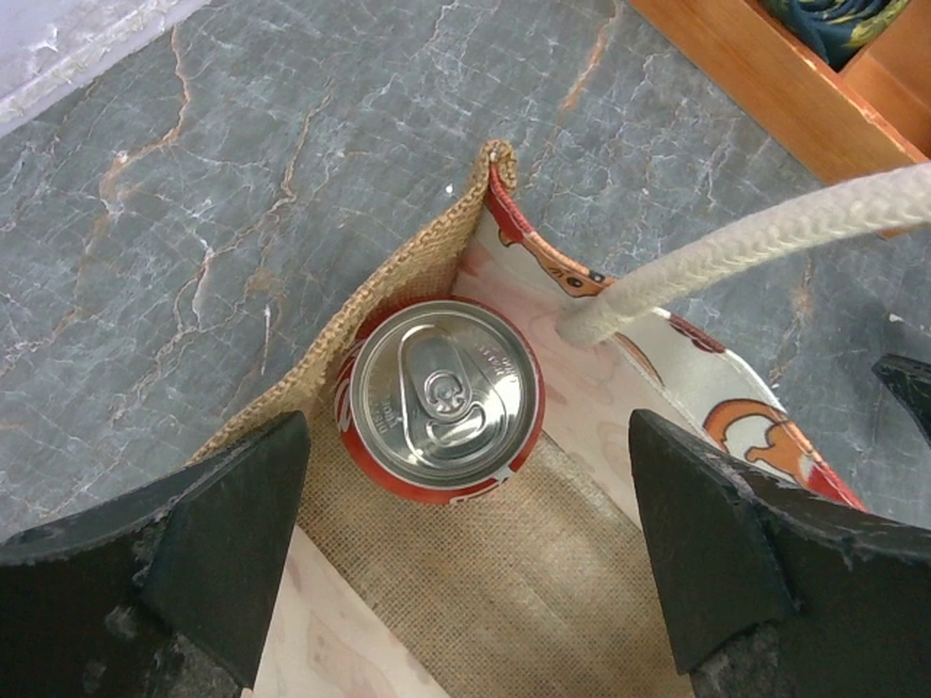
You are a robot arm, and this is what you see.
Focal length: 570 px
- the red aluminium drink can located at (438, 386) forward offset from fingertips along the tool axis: 0.014 metres
